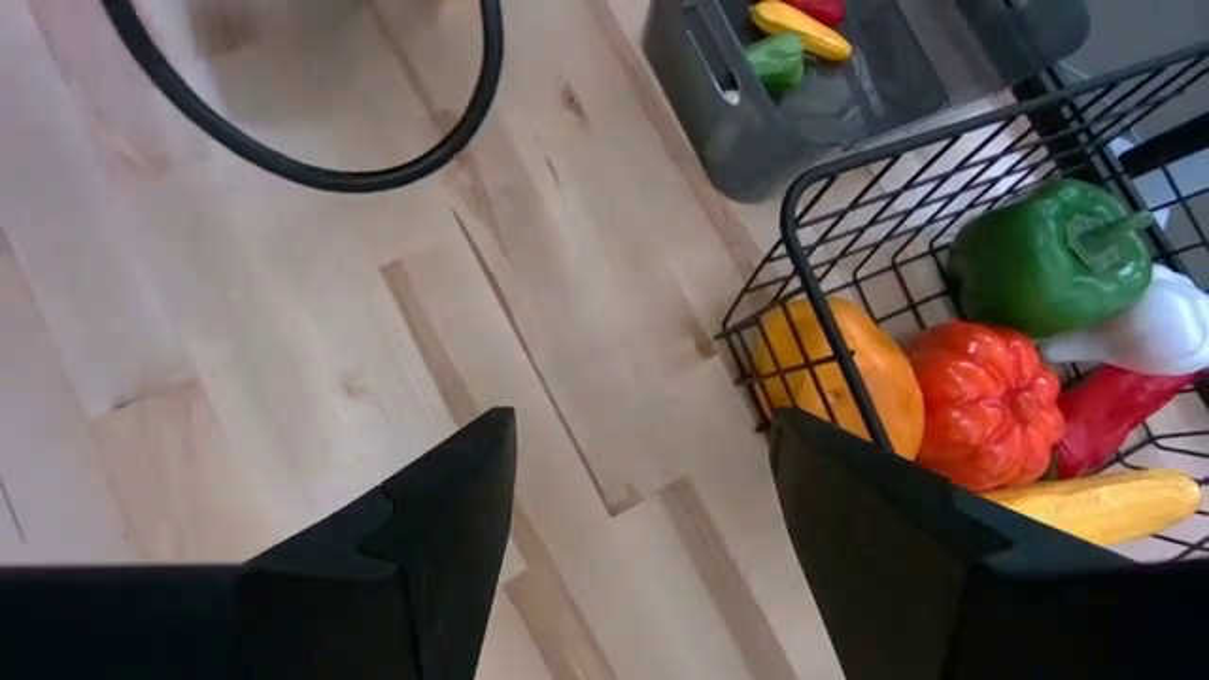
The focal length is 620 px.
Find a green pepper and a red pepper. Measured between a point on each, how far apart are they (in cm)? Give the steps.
Green pepper: pixel (1051, 255), depth: about 28.2 cm
Red pepper: pixel (1119, 397), depth: about 31.6 cm
Gap across the image: about 9.2 cm
Depth gap = 31.6 - 28.2 = 3.4 cm
Straight-line distance = sqrt(gap across the image^2 + depth gap^2) = sqrt(9.2^2 + 3.4^2) = 9.8 cm
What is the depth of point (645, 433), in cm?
30.0
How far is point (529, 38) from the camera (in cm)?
33.1
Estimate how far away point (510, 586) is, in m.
0.273
